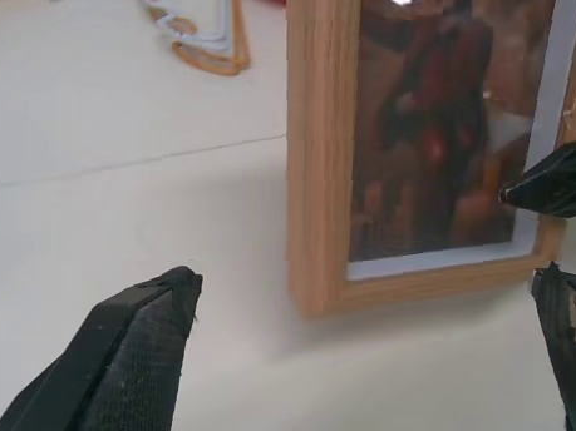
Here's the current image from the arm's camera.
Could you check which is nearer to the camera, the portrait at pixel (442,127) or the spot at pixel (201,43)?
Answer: The portrait at pixel (442,127)
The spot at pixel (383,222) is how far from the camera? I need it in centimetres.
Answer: 17.8 centimetres
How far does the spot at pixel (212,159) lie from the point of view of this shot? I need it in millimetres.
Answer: 309 millimetres
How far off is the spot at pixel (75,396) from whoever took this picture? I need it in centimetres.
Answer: 6.2 centimetres
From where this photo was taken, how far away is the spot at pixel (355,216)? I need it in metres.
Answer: 0.174 metres
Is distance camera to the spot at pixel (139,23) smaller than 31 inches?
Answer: Yes
